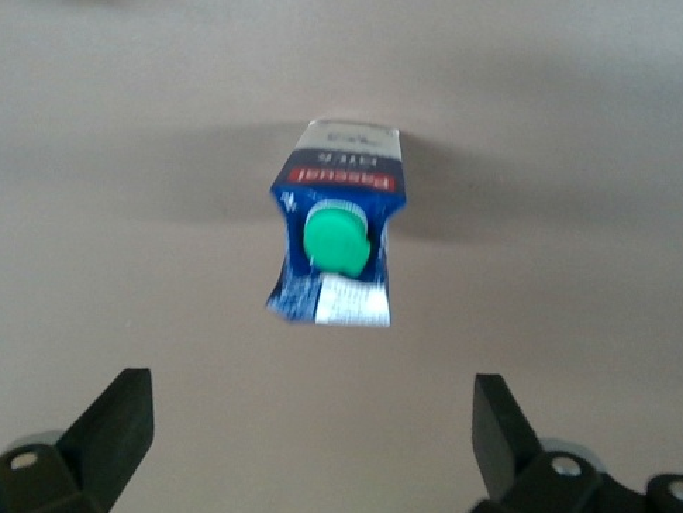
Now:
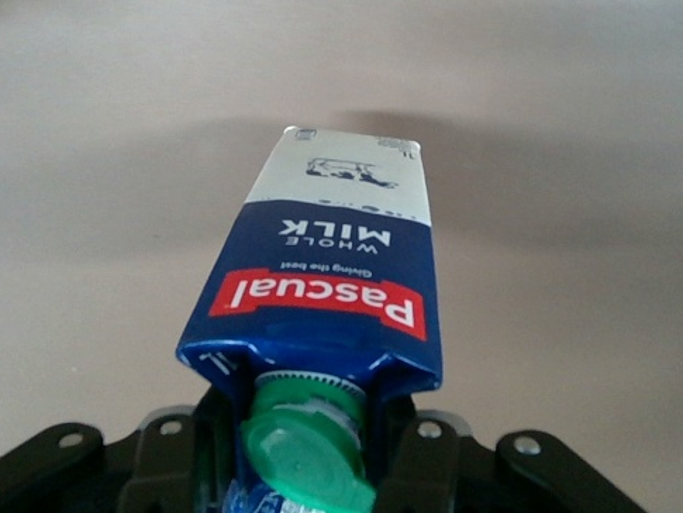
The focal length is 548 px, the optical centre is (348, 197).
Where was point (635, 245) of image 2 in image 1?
[630, 265]
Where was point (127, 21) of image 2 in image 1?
[231, 25]
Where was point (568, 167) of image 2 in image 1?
[582, 191]
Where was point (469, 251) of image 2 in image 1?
[491, 254]
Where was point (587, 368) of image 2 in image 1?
[577, 368]
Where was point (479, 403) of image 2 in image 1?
hidden
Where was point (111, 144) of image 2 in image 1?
[199, 126]
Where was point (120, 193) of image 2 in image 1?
[198, 170]
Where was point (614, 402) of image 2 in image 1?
[597, 401]
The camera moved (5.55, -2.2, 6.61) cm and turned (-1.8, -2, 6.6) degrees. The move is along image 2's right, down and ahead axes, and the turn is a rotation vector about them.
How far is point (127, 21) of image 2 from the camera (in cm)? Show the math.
Match in image 1: (231, 25)
Lens distortion: small
With the camera's turn undone = (231, 25) rotated by (1.8, 2, -6.6) degrees = (230, 21)
Parallax in x = 230 - 127 = 103 px
Pixels from centre = 230 - 348 = -118 px
Depth = (focal length * move right - pixels from centre * move ahead) / parallax = (548 * 5.55 - (-118) * 6.61) / 103 = (3041.4 - (-779.98)) / 103 = 3821.38 / 103 = 37.1 cm
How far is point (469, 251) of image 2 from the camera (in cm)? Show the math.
Match in image 1: (491, 254)
Lens distortion: small
With the camera's turn undone = (491, 254) rotated by (1.8, 2, -6.6) degrees = (516, 219)
Parallax in x = 516 - 469 = 47 px
Pixels from centre = 516 - 348 = 168 px
Depth = (focal length * move right - pixels from centre * move ahead) / parallax = (548 * 5.55 - 168 * 6.61) / 47 = (3041.4 - 1110.48) / 47 = 1930.92 / 47 = 41.1 cm
